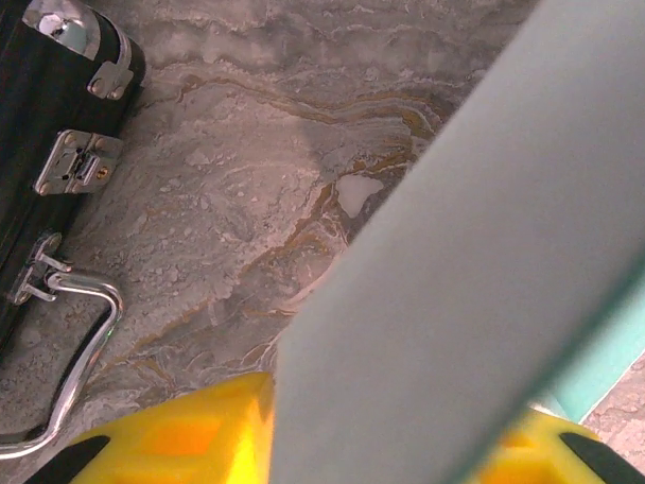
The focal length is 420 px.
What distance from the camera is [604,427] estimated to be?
20.7 centimetres

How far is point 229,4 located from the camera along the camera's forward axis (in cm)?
18.5

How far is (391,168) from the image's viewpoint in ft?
0.632

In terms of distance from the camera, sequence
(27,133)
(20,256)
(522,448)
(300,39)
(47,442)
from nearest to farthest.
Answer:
(522,448), (27,133), (20,256), (300,39), (47,442)

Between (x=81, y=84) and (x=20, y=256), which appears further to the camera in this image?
(x=20, y=256)

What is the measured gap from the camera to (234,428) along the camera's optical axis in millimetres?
67

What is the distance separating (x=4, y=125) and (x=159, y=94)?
2.83 inches

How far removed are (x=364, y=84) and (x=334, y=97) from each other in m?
0.015

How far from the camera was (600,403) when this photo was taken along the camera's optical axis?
0.206 metres

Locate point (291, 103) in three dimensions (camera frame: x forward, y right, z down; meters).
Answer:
(0.190, -0.014, -0.063)

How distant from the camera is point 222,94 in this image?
0.191 m

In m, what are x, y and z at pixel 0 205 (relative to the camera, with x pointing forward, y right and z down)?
(0.142, -0.111, -0.013)

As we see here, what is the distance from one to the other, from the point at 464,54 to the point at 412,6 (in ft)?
0.103

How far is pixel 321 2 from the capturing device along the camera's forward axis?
18.3 cm

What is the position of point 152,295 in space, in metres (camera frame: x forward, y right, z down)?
(0.205, -0.084, 0.026)

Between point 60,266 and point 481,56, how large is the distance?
20.3 centimetres

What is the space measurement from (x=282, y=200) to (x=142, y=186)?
0.067m

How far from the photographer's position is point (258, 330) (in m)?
0.206

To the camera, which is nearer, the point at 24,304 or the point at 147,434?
the point at 147,434

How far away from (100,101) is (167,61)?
0.047m

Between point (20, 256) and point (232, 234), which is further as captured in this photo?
point (232, 234)

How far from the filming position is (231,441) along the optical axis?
0.063 meters

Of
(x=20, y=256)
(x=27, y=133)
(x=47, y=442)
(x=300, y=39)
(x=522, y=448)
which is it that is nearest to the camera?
(x=522, y=448)
